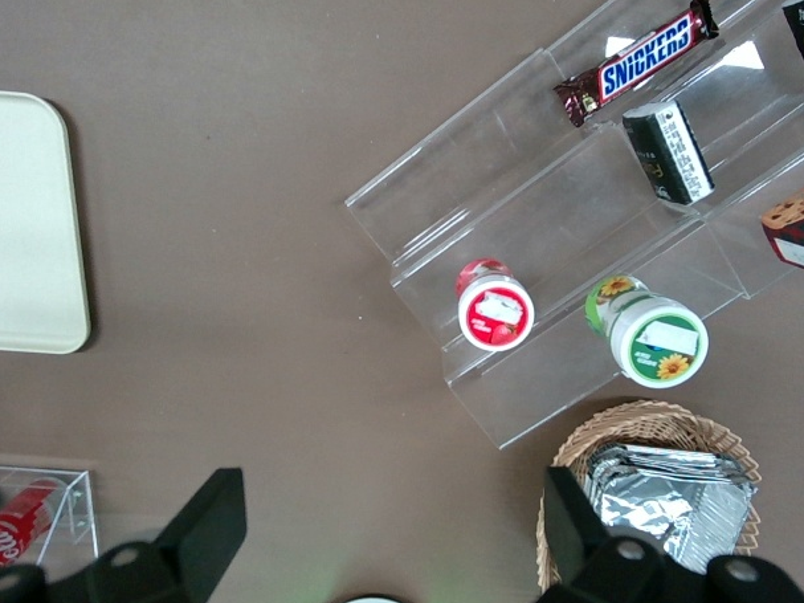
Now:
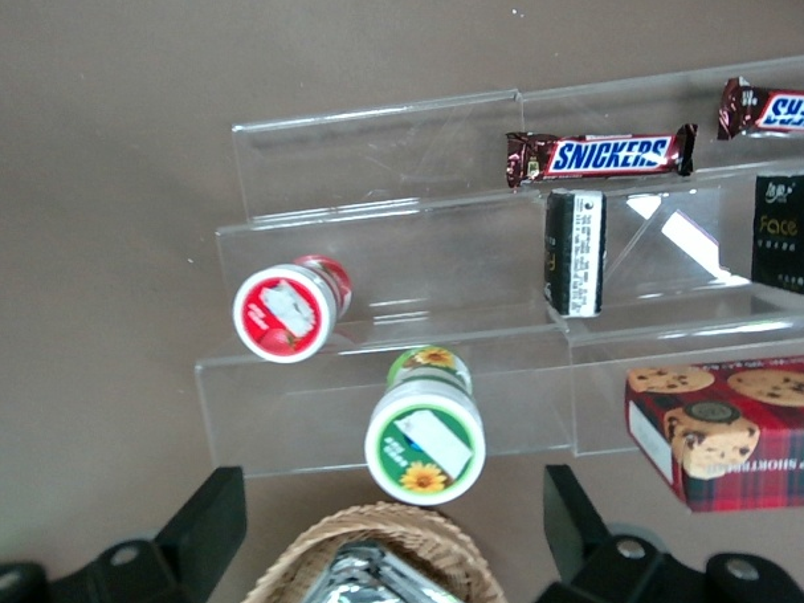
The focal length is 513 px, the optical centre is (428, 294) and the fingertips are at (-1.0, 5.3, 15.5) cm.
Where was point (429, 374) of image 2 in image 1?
[632, 298]
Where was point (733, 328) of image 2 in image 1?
out of view
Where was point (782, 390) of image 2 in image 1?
out of view
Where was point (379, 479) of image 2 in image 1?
[641, 381]
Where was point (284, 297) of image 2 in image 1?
[493, 302]
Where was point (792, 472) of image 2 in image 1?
out of view
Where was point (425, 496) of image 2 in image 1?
[678, 377]
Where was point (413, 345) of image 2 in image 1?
[587, 286]
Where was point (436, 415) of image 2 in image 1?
[661, 321]
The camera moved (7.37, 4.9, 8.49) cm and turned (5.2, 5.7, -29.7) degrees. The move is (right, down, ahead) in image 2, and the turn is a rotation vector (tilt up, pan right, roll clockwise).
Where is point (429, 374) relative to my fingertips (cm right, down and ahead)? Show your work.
Same point in image 1: (632, 298)
Lens distortion: small
Without the rotation = (632, 298) rotated by (-5.2, -5.7, 29.7) degrees = (540, 428)
Disparity in x = 540 - 429 = 111 px
Pixels from centre = 540 - 428 = 112 px
Depth = (focal length * move right - pixels from centre * move ahead) / disparity = (513 * 7.37 - 112 * 8.49) / 111 = (3780.81 - 950.88) / 111 = 2829.93 / 111 = 25.5 cm
Right of the camera = (x - centre x) * depth / focal length = (429 - 428) * 25.5 / 513 = 0.0 cm
Down from the camera = (y - centre y) * depth / focal length = (374 - 294) * 25.5 / 513 = 4.0 cm
Offset = (right, down, depth) - fingertips = (0.0, 4.0, 25.5) - (-1.0, 5.3, 15.5) = (1.0, -1.3, 10.0) cm
Would the fingertips close on that exact spot? no
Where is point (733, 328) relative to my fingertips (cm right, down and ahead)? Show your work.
Same point in image 1: out of view, so can't triangulate
Estimated depth ≈ 30.5 cm
Right of the camera ≈ 18.3 cm
Down from the camera ≈ 2.0 cm
Offset = (right, down, depth) - fingertips = (18.3, 2.0, 30.5) - (-1.0, 5.3, 15.5) = (19.3, -3.3, 15.0) cm
Would the fingertips close on that exact spot? no
